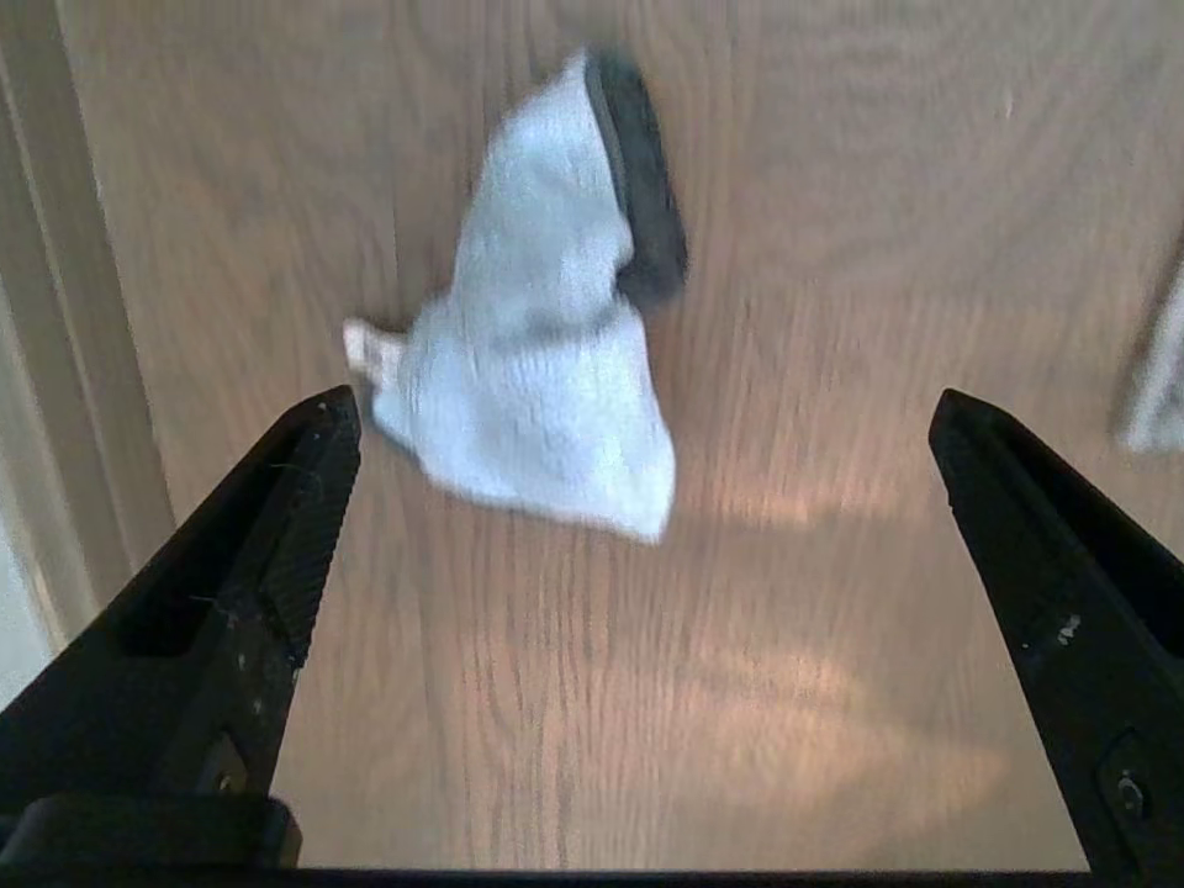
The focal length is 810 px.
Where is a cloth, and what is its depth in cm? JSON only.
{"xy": [537, 369], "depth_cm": 22.3}
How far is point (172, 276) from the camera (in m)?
0.31
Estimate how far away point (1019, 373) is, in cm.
29.8
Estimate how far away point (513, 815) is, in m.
0.45
